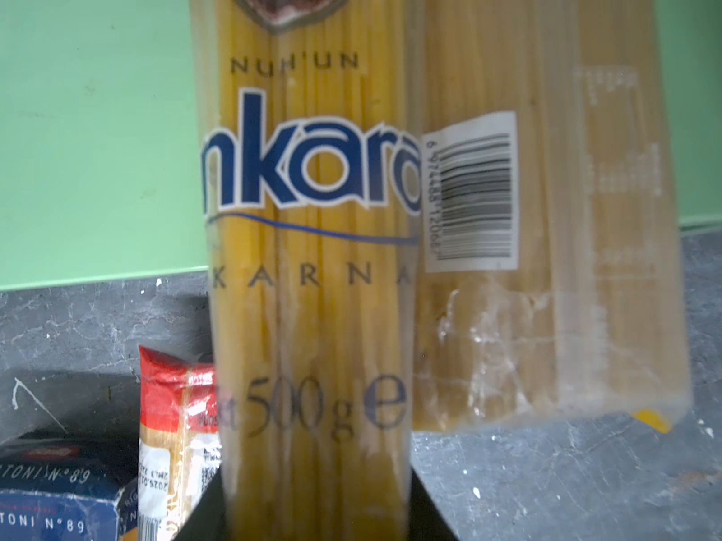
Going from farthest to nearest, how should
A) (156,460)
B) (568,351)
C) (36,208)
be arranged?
(156,460)
(36,208)
(568,351)

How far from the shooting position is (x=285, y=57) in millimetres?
64

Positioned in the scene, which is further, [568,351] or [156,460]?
[156,460]

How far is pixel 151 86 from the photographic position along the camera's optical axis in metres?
0.12

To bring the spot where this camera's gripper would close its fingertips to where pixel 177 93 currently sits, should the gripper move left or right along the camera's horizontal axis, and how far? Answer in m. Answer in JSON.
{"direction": "left", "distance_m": 0.063}

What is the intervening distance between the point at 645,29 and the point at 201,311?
0.27 metres

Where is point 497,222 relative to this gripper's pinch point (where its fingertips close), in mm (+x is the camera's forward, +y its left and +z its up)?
(1, -53, 64)

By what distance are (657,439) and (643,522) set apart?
0.05 metres

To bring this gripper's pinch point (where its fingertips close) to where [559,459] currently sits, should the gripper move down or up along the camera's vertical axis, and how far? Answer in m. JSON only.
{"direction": "down", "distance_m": 0.075}

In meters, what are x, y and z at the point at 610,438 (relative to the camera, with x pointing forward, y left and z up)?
(0.237, -0.171, -0.110)

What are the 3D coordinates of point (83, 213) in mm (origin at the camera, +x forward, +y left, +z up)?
(114, 118, 23)

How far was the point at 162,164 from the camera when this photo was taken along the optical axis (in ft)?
0.38

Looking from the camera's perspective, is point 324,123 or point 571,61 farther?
point 571,61

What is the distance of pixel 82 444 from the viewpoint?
197 mm

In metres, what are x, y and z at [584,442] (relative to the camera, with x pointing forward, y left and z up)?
(0.237, -0.154, -0.113)

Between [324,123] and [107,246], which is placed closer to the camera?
[324,123]

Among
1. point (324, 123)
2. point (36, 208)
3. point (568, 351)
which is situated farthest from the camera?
point (36, 208)

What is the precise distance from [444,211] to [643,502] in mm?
272

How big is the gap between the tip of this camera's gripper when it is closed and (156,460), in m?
0.15

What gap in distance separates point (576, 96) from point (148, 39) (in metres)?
0.16

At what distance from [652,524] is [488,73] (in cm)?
29.9

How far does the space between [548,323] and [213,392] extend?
0.569 ft

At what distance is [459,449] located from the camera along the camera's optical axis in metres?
0.23

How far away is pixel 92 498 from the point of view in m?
0.16

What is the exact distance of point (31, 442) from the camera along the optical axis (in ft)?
0.65

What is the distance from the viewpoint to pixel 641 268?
0.336ft

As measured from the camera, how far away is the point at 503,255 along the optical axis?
93 mm
